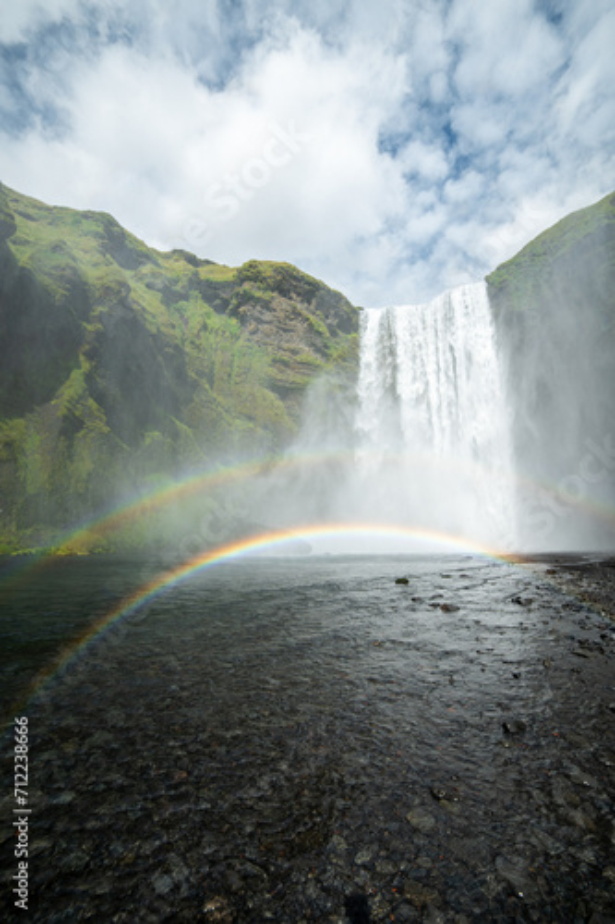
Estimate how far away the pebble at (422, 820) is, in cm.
335.2
